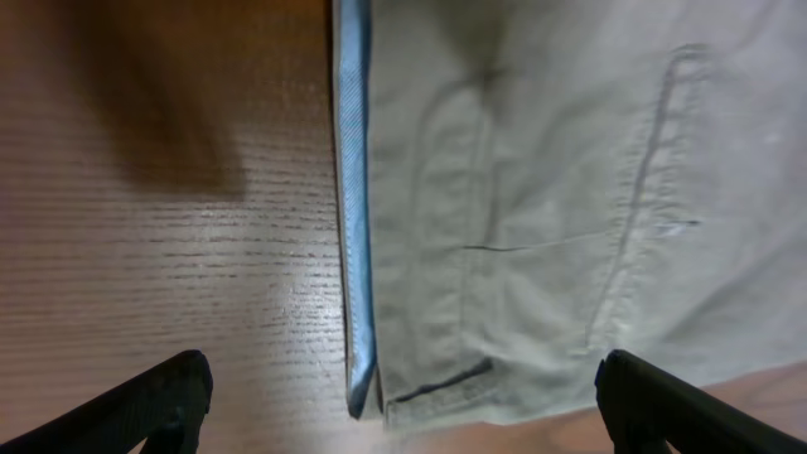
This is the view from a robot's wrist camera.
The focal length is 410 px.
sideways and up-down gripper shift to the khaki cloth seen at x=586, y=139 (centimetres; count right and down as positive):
7.1, -3.4
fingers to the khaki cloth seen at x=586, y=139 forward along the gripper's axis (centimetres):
8.7
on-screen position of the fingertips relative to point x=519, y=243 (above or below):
below
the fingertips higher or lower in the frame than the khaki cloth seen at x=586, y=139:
lower
